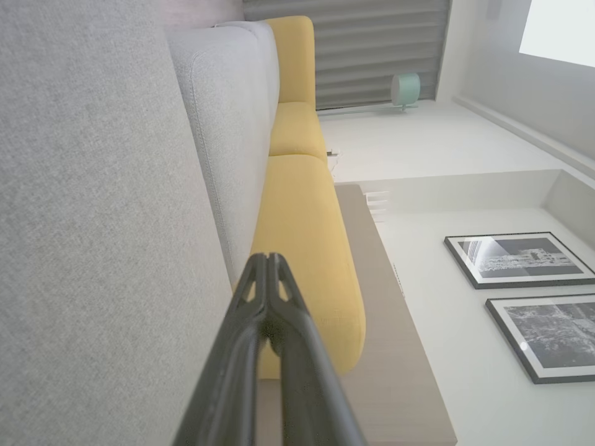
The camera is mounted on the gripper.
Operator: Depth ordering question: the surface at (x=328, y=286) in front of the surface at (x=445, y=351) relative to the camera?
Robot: yes
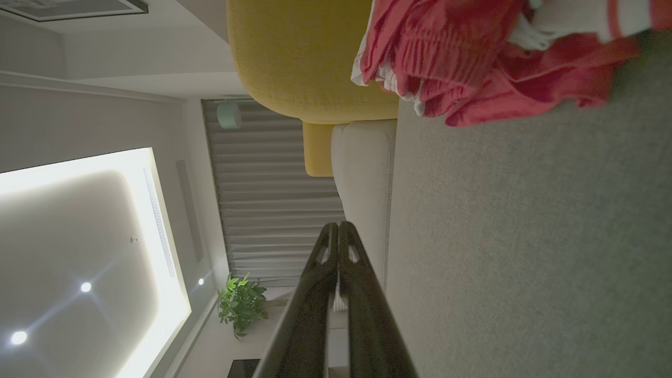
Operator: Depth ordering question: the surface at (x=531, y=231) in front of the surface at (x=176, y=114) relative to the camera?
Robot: yes
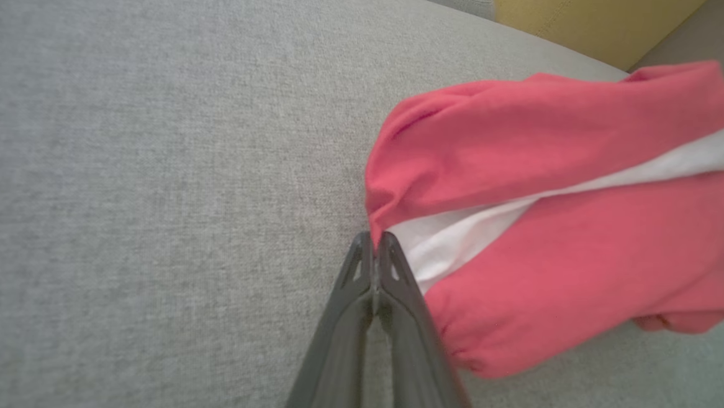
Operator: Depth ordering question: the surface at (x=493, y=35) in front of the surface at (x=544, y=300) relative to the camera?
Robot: no
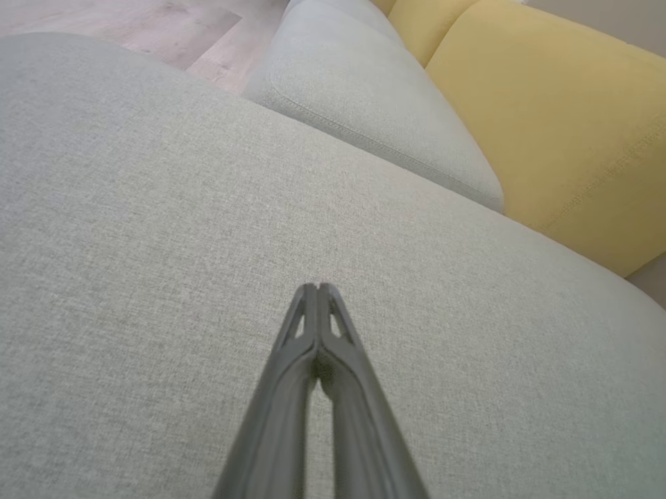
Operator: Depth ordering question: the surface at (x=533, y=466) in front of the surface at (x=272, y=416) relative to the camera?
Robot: no
